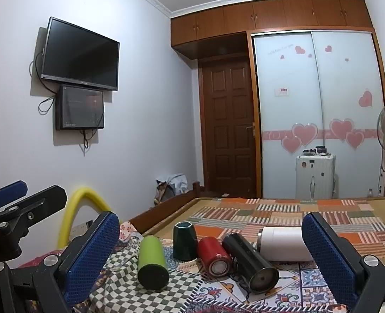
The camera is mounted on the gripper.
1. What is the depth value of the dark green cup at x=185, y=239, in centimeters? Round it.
approx. 52 cm
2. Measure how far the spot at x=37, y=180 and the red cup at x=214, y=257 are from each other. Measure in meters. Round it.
approx. 1.22 m
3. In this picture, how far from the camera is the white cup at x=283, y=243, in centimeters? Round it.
approx. 43 cm
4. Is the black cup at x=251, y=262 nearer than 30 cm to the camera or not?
no
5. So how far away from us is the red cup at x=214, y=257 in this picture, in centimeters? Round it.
approx. 42 cm
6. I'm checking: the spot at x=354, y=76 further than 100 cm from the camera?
yes
